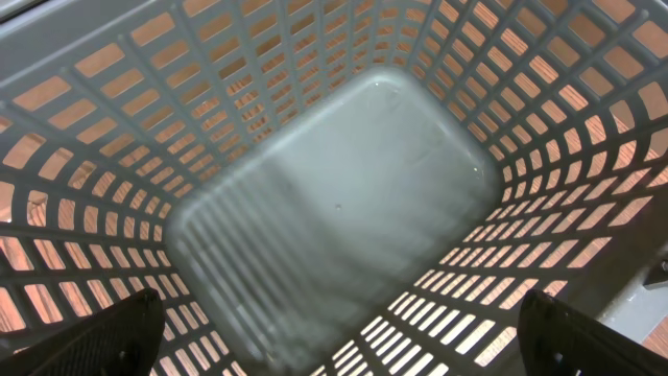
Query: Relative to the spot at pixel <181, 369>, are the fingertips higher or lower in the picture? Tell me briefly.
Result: In the picture, the fingertips appear higher than the spot at pixel <181, 369>.
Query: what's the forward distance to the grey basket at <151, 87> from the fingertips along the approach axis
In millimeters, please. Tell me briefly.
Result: Around 177 millimeters to go.
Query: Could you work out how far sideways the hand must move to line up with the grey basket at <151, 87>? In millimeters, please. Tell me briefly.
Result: Around 131 millimeters to the left.
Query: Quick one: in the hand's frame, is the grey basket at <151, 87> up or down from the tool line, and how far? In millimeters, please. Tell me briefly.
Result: Target offset 32 millimeters up.
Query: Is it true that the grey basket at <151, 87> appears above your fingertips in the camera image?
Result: Yes.
